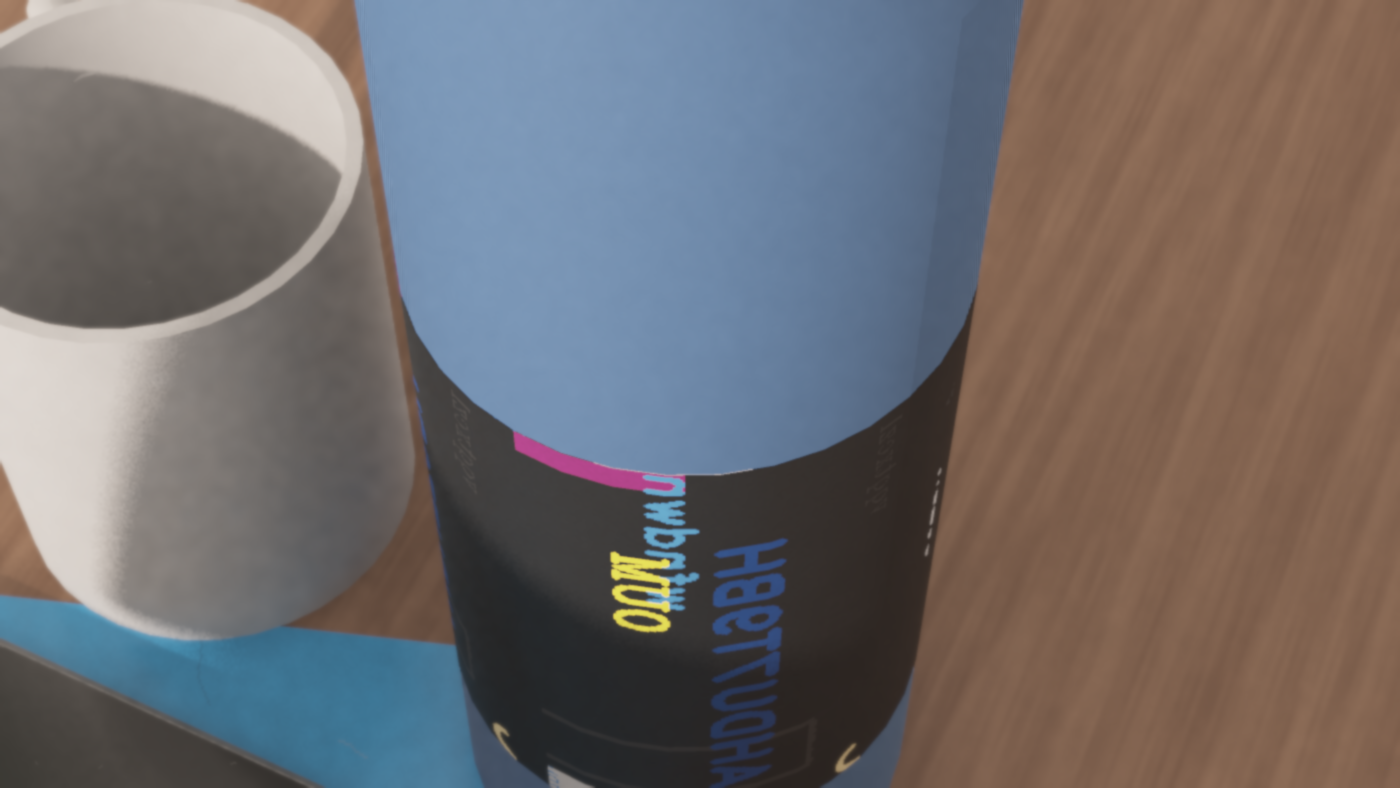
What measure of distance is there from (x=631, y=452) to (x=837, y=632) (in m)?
0.07

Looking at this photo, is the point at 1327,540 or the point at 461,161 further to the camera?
the point at 1327,540

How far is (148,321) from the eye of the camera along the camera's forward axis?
21.14 inches

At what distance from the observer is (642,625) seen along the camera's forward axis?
377 millimetres

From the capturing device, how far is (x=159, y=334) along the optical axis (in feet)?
1.37

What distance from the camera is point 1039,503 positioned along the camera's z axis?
522mm

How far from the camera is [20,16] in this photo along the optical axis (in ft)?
1.97

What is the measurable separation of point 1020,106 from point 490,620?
0.783 ft

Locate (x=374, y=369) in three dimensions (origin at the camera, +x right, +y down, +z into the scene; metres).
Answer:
(-0.063, -0.005, 0.473)

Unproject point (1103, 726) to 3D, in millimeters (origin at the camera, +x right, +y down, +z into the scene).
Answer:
(81, 67, 492)

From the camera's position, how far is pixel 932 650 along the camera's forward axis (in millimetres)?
501

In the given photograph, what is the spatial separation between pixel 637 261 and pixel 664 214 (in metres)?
0.01

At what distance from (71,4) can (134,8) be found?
12 millimetres

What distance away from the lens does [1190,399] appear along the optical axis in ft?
1.76

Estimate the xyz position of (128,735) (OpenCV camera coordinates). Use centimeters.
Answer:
(-11.2, 6.7, 48.0)

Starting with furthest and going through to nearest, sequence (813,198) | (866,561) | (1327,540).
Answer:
(1327,540), (866,561), (813,198)

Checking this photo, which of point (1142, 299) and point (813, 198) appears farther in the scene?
point (1142, 299)

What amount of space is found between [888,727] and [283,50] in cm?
17.0

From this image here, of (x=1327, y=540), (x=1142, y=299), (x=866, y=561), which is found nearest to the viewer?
(x=866, y=561)

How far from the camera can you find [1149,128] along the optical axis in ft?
1.91

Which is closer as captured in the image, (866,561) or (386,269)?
(866,561)

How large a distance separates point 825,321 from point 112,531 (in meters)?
0.20

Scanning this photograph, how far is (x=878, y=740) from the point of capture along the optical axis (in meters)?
0.45
